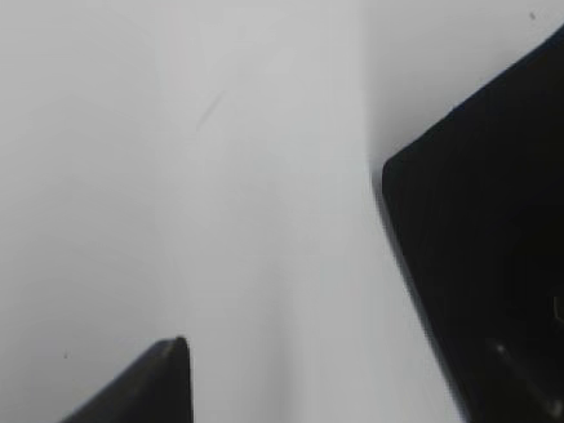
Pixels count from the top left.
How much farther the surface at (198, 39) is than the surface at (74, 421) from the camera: 23.1 cm.
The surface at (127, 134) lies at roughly 29.6 cm from the camera.
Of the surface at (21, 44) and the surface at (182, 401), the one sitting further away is the surface at (21, 44).
